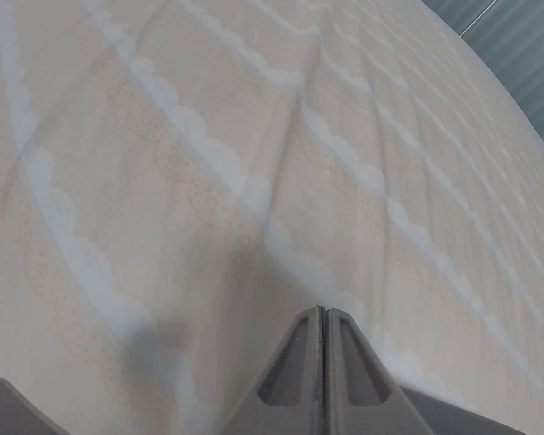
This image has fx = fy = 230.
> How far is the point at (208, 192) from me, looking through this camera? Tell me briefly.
About 113 mm.
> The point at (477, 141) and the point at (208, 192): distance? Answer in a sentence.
The distance is about 346 mm.
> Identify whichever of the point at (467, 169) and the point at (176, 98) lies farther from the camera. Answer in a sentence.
That's the point at (467, 169).
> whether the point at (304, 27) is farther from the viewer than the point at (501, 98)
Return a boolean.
false
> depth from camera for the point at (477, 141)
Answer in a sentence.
That's 235 mm.
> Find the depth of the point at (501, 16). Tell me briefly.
556 mm from the camera.
